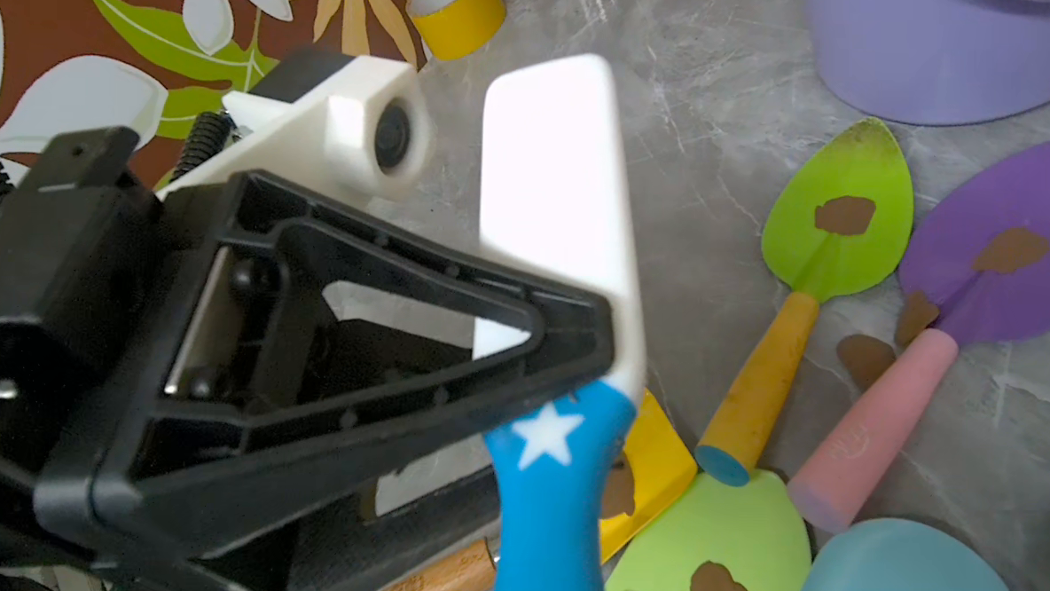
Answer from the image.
To push the pink handle at (844, 468) away from the white five-pointed star at (543, 432), which side of the pink handle at (844, 468) does my hand go on, left or right, from the camera's view?
Answer: left
Stretching a string straight from the camera to each, which of the white five-pointed star at (543, 432) or the pink handle at (844, 468) needs less string?
Answer: the white five-pointed star
